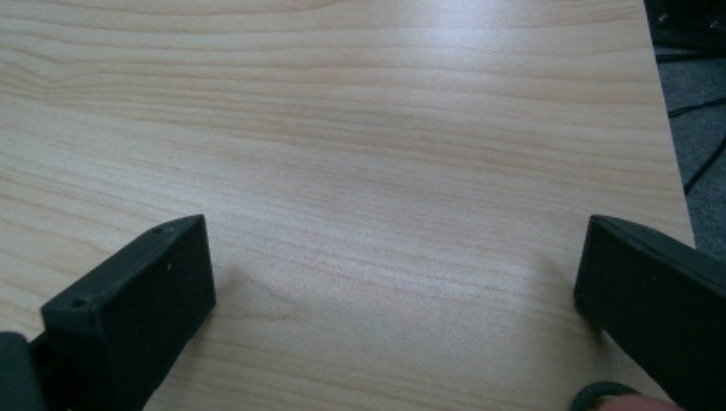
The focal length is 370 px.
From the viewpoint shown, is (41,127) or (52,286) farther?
(41,127)

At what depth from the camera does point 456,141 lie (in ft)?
0.389

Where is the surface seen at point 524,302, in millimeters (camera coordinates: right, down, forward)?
(42, 25, 96)

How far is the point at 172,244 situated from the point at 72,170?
0.073 m

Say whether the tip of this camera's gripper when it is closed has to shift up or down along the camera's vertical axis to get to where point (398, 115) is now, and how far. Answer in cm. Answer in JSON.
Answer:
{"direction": "up", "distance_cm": 3.6}

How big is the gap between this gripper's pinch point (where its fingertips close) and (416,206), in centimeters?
1.0

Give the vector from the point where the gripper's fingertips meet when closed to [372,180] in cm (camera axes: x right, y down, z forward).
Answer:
(-0.6, -1.4, 0.0)

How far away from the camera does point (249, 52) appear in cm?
13.7

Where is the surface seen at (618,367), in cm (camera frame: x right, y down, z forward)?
(6.2, 3.9, 8.9)

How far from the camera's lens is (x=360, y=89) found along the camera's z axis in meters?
0.129

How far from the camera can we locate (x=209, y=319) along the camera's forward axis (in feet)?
0.310

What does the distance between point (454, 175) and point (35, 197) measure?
0.126m

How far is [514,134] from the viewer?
0.120 m

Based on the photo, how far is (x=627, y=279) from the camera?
70 mm

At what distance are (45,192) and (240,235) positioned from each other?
0.063 m

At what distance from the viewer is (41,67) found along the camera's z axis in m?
0.134

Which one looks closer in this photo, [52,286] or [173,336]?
[173,336]

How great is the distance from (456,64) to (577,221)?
0.068 metres

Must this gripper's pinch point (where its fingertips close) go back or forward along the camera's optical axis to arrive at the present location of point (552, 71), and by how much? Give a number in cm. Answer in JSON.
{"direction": "forward", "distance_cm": 2.0}

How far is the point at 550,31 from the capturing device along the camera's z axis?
0.463 feet

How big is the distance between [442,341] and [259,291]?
0.159 feet

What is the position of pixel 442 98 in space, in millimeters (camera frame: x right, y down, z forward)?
(27, -36, 127)

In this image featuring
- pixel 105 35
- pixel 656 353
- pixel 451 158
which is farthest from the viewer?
pixel 105 35

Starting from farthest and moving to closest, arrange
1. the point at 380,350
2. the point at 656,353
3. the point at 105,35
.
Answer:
1. the point at 105,35
2. the point at 380,350
3. the point at 656,353

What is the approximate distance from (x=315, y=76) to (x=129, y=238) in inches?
3.10

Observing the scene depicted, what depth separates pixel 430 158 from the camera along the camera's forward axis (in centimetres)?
11.6
